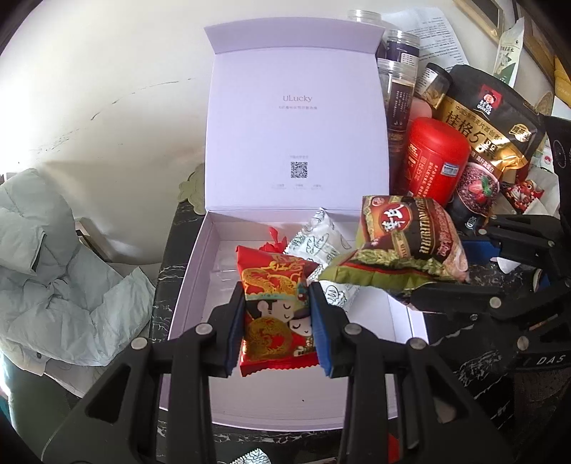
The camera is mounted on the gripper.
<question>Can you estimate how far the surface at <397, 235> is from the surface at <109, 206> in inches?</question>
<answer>26.3 inches.</answer>
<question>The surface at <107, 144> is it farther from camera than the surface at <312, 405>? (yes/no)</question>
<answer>Yes.</answer>
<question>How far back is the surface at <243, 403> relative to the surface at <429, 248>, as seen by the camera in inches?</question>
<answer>2.8 inches.</answer>
